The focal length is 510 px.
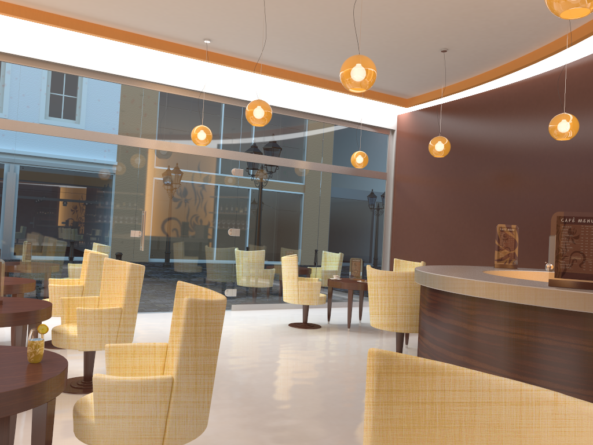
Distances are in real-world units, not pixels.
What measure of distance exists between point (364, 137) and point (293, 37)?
10.8 feet

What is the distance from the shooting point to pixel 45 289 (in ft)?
23.3

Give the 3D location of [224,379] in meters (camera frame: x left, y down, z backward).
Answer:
(0.63, 1.39, -4.53)

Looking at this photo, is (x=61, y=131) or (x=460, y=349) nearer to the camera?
(x=460, y=349)

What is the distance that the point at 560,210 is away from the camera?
685 centimetres

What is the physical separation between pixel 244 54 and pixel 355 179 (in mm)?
3274

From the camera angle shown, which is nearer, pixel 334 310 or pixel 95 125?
pixel 95 125

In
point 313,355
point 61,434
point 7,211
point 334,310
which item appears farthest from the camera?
point 334,310

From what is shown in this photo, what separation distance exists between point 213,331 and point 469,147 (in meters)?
7.23

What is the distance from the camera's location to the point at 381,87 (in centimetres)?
908

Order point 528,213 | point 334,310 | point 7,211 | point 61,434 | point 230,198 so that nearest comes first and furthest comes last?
1. point 61,434
2. point 7,211
3. point 528,213
4. point 230,198
5. point 334,310

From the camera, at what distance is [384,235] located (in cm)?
1016

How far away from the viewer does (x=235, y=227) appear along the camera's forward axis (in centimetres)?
854

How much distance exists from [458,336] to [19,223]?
6069 millimetres

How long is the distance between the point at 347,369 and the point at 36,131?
17.2 ft

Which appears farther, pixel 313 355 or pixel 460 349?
pixel 313 355

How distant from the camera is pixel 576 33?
6251mm

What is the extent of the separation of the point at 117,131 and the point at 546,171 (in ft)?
20.2

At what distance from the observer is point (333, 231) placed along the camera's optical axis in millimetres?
9544

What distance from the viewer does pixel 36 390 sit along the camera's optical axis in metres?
1.99

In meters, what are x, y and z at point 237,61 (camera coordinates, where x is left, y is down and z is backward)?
(0.92, -2.50, -7.96)

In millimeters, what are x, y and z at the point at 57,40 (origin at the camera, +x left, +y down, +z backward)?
(3289, -2499, -7070)

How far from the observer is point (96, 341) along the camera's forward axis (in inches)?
153
